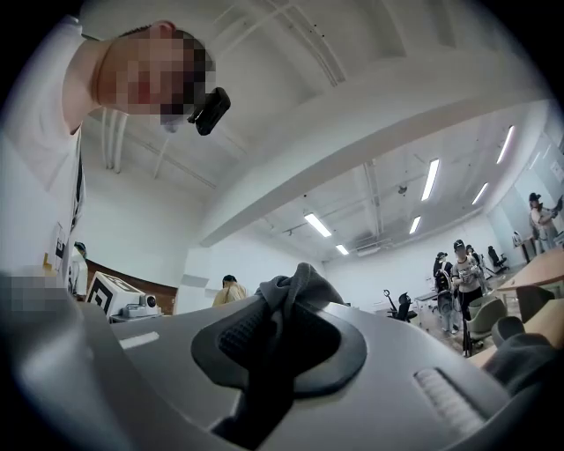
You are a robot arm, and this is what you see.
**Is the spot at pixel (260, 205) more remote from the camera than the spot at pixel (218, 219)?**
no

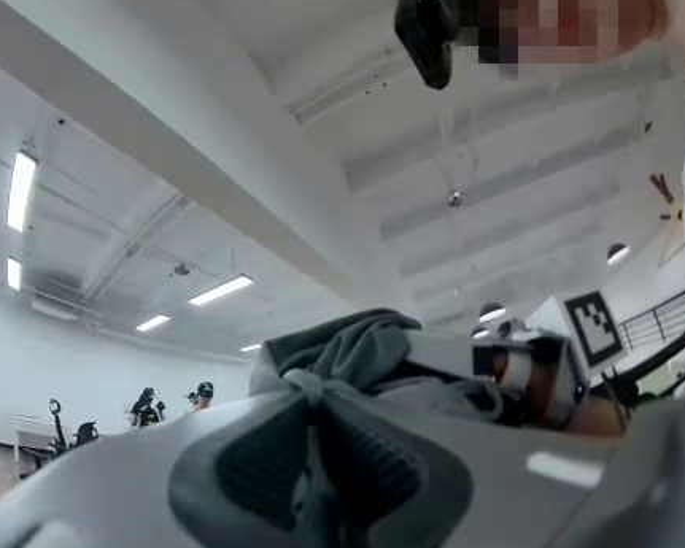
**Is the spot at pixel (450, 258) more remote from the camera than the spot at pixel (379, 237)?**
yes

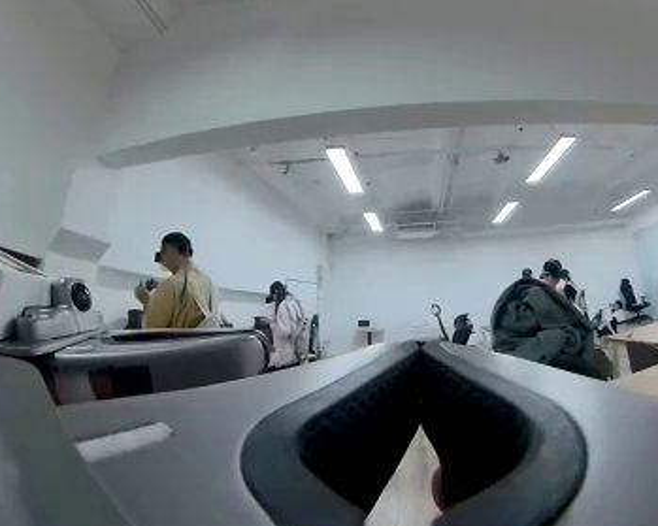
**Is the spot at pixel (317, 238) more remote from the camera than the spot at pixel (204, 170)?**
yes

